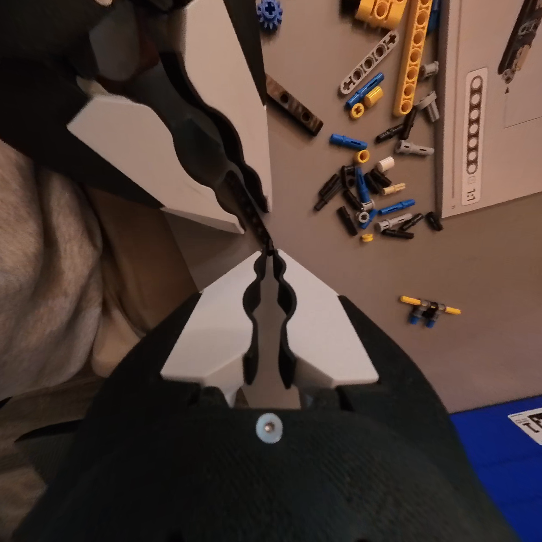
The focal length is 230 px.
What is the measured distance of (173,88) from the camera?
13.6 cm

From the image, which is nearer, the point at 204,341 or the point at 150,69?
the point at 204,341

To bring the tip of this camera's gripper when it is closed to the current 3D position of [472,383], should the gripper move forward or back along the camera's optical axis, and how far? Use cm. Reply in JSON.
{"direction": "forward", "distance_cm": 8.2}

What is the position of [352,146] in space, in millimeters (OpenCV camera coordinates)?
(53, -81, 148)

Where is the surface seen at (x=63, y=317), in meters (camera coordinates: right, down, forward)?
(-0.153, 0.034, 0.168)

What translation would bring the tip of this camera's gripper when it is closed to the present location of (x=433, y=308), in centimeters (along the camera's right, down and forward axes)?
(13.8, 4.7, 4.0)

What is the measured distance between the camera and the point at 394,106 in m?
0.143

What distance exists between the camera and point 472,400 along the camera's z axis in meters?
0.243

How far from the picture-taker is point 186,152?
5.86 inches

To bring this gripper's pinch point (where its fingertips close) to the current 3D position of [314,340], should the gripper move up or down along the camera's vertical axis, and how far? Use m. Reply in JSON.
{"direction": "down", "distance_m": 0.037}

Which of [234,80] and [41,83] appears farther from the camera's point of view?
[234,80]

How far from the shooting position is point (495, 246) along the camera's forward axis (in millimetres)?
181

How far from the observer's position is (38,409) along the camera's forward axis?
99.9 cm

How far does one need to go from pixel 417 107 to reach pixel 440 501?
185 millimetres

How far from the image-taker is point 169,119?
142mm

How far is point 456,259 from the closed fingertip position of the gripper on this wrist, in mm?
154

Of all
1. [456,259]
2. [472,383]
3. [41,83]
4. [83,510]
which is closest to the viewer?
[83,510]

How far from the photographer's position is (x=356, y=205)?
0.161m

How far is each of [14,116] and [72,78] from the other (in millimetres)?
20

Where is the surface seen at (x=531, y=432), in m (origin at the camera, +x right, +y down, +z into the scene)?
(0.245, 0.152, 0.214)

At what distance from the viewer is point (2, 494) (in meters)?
1.414

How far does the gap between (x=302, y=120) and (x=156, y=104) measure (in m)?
0.089

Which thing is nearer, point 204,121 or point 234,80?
point 234,80

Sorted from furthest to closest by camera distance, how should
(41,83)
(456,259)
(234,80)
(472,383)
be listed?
(472,383), (456,259), (234,80), (41,83)

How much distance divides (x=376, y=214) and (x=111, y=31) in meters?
0.166

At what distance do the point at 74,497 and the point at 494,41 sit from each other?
0.829ft

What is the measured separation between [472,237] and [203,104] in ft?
0.682
